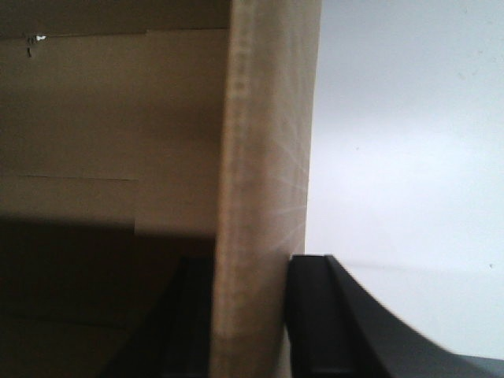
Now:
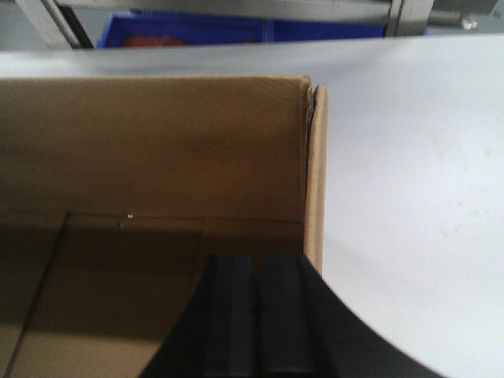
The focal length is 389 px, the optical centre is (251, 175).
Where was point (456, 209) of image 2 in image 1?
[476, 56]
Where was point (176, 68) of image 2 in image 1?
out of view
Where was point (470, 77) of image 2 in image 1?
out of view
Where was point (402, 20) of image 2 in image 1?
out of view
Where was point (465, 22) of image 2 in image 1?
out of view
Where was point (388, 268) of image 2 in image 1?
[408, 107]
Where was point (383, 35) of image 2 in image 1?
out of view
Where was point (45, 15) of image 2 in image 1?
out of view
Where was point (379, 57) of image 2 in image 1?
out of view
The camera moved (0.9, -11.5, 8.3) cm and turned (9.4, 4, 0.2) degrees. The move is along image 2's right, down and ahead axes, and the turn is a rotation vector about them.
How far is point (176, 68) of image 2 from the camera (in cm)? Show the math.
Match in image 1: out of view, so can't triangulate
Depth by eye ≈ 68.6 cm
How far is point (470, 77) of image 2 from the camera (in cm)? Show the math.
Match in image 1: out of view, so can't triangulate
Depth by eye ≈ 60.9 cm
